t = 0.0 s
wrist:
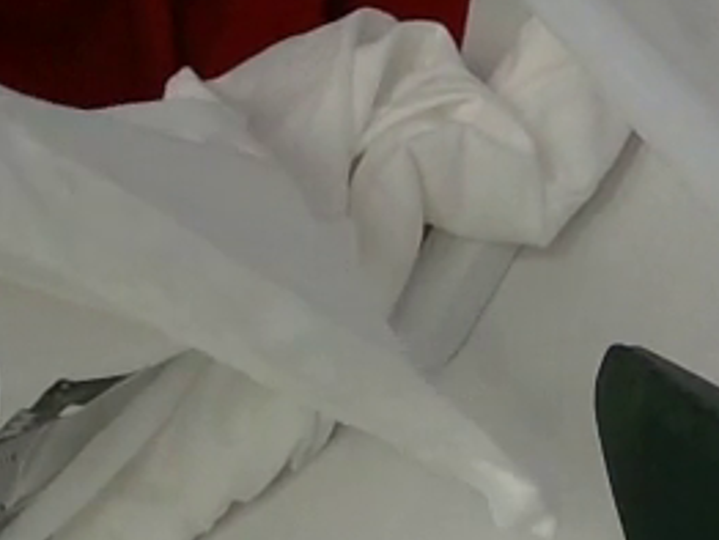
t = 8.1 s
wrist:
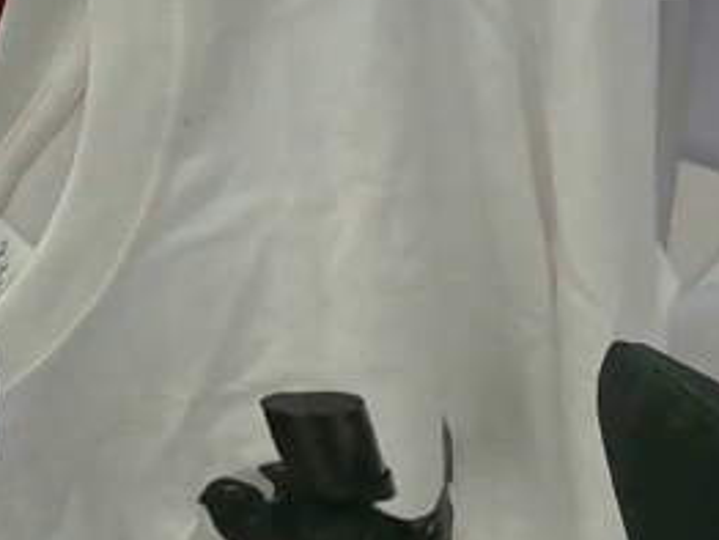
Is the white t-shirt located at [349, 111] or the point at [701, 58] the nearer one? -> Going with the white t-shirt located at [349, 111].
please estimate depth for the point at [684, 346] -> It's about 49.0 cm away.
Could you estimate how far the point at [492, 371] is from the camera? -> 34.8 cm.
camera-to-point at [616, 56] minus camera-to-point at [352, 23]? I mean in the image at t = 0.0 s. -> Close to -17.8 cm.
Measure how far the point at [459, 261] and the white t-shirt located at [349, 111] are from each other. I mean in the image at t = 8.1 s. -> roughly 6.6 cm
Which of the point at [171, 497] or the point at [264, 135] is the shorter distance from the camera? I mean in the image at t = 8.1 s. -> Going with the point at [264, 135].
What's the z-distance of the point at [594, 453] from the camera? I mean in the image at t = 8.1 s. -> 34.7 cm, roughly.
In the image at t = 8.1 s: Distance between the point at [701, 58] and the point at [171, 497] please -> It comes to 47.3 cm.
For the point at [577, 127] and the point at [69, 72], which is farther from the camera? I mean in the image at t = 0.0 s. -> The point at [69, 72] is the farther one.
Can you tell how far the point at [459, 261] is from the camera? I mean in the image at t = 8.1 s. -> Looks like 31.8 cm.
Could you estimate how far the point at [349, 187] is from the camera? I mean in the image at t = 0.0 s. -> I'd estimate 43.5 cm.
